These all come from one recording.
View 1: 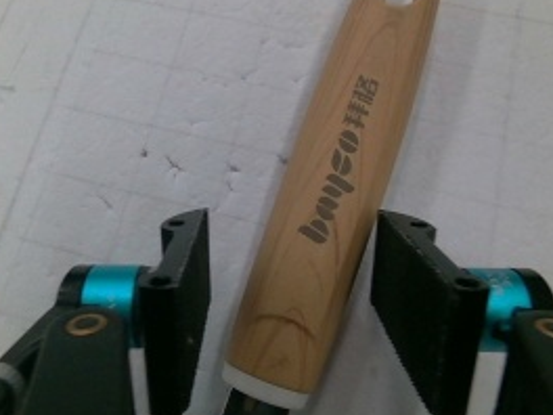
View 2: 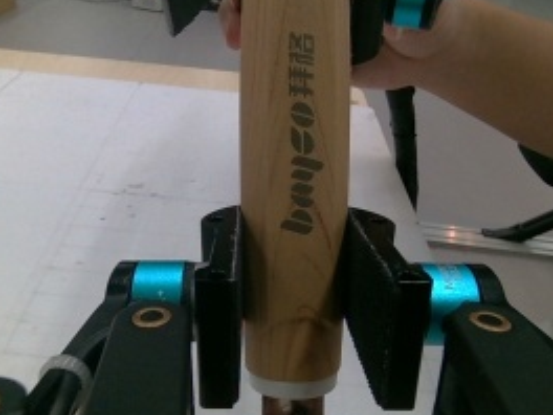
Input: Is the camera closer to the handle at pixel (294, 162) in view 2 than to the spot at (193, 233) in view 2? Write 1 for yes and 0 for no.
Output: 1
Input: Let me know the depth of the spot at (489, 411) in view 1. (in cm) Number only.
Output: 10.8
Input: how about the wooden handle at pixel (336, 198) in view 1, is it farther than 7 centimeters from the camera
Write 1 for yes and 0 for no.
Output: 1
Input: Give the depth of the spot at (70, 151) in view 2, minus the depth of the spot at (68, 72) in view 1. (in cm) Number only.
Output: 22.6
